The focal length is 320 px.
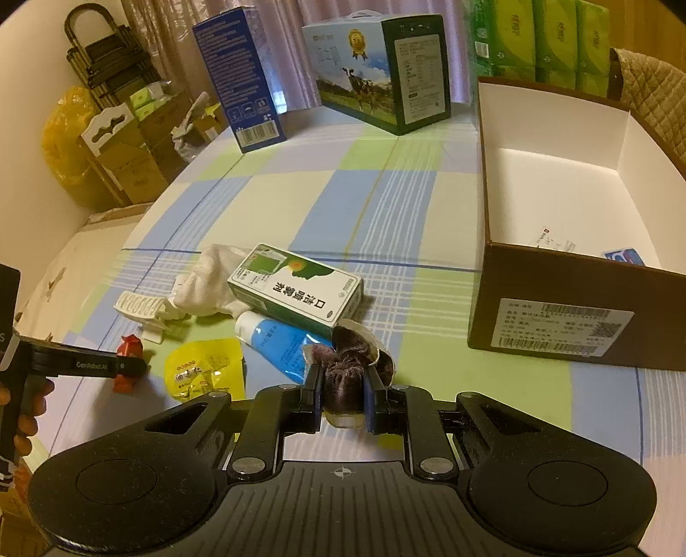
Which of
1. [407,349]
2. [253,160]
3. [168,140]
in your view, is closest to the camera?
[407,349]

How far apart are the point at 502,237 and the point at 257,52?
477mm

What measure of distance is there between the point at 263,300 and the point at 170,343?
13.1 centimetres

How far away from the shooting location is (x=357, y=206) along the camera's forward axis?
38.3cm

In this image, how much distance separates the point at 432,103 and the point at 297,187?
27.8cm

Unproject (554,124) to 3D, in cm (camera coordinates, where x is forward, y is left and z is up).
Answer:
(33.5, -30.2, 24.6)

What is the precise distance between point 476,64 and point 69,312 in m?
1.372

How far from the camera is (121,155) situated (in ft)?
3.114

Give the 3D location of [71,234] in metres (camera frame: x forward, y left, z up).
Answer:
(1.229, 1.438, 0.335)

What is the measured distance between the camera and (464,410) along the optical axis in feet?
0.264

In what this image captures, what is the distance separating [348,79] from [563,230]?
0.441 meters

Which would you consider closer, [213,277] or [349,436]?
[349,436]

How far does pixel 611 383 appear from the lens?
0.190 m

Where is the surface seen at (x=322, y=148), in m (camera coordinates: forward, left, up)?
(0.500, 0.034, 0.251)

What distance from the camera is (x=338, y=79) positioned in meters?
0.512

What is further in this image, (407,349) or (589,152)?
(589,152)

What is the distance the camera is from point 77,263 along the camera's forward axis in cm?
106.2

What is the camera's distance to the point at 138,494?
4.2 cm

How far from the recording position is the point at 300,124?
1.937ft

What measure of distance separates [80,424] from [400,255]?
0.420 metres

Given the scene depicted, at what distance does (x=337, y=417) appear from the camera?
0.125m

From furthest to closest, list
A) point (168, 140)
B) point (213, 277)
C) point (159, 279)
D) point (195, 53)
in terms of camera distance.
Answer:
point (195, 53) → point (168, 140) → point (159, 279) → point (213, 277)

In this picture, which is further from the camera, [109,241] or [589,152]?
[109,241]
